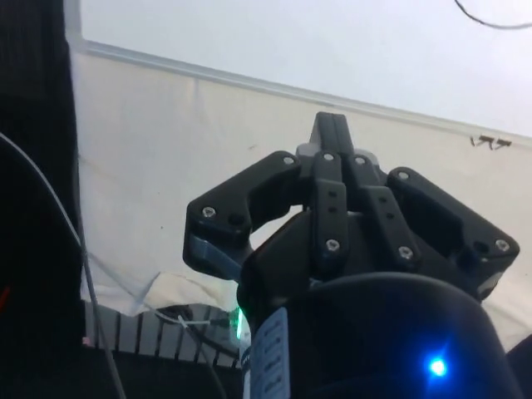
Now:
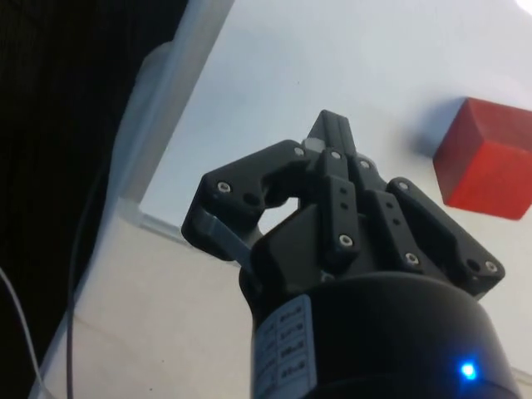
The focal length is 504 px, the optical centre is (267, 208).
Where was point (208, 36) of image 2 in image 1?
out of view
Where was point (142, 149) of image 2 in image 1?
out of view
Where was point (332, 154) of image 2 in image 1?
moved
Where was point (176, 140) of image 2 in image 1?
out of view
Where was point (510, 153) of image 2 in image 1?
out of view
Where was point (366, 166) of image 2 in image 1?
moved
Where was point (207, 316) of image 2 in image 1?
[171, 144]
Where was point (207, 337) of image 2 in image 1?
[179, 165]
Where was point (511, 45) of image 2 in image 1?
out of view
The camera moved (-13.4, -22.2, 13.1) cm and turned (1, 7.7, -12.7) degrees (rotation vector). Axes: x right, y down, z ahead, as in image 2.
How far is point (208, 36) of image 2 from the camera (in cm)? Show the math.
Same point in image 1: out of view, so can't triangulate
Depth by eye ≈ 31.5 cm
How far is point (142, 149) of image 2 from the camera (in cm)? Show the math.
Same point in image 1: out of view, so can't triangulate
Depth by eye ≈ 37.6 cm
